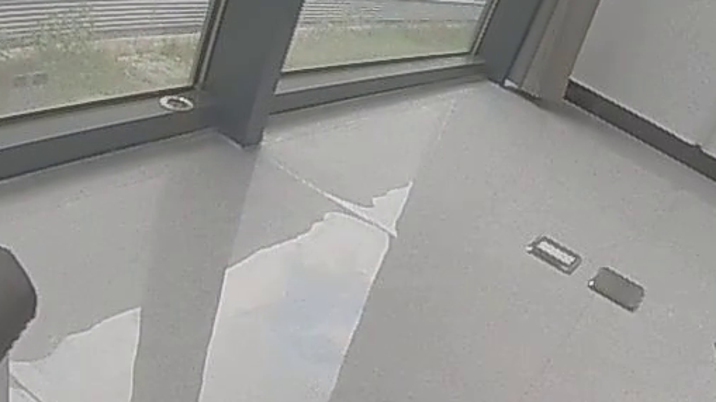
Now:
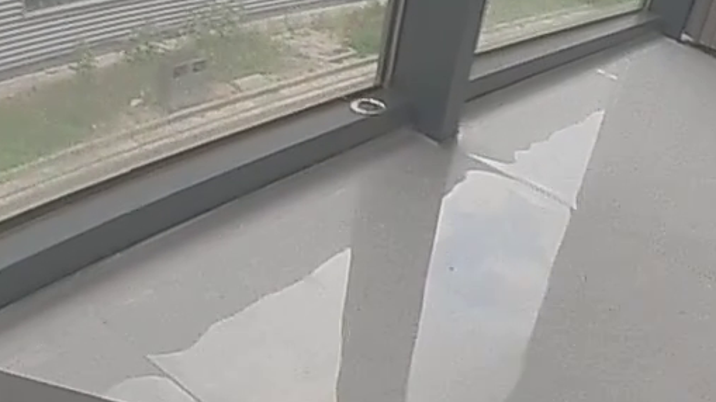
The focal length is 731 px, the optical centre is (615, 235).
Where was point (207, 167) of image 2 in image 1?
[16, 140]
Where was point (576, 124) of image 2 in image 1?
[382, 147]
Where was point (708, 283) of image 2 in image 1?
[482, 294]
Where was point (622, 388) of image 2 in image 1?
[379, 373]
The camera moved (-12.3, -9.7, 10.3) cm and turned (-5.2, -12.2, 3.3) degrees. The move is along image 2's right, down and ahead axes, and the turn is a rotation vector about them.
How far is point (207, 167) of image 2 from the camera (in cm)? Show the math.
Match in image 1: (16, 140)
Lens distortion: too large to triangulate
Depth by eye ≈ 105.4 cm
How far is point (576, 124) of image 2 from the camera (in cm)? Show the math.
Match in image 1: (382, 147)
Lens distortion: too large to triangulate
Depth by eye ≈ 178.6 cm
